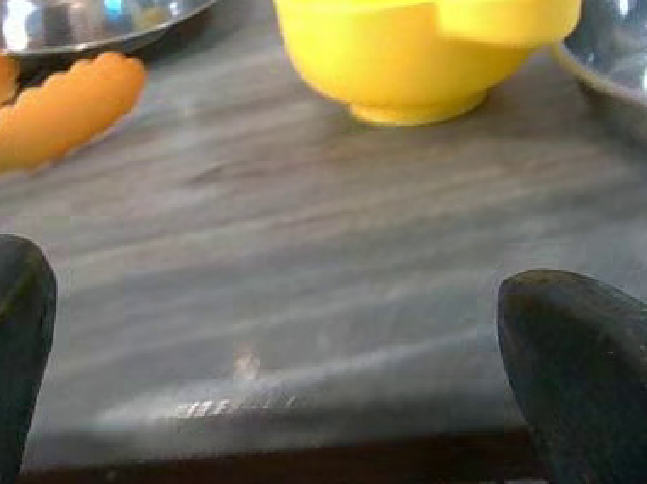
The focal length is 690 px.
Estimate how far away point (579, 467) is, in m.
0.081
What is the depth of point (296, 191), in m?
0.235
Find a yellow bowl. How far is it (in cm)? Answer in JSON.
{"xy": [428, 12], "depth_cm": 22.5}
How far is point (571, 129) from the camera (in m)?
0.229
